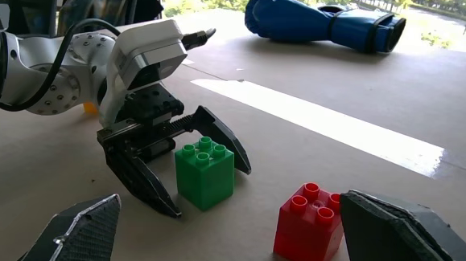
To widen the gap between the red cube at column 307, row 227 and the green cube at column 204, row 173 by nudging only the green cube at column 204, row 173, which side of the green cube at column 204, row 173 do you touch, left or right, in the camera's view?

Right.

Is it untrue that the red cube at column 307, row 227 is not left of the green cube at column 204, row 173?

No.

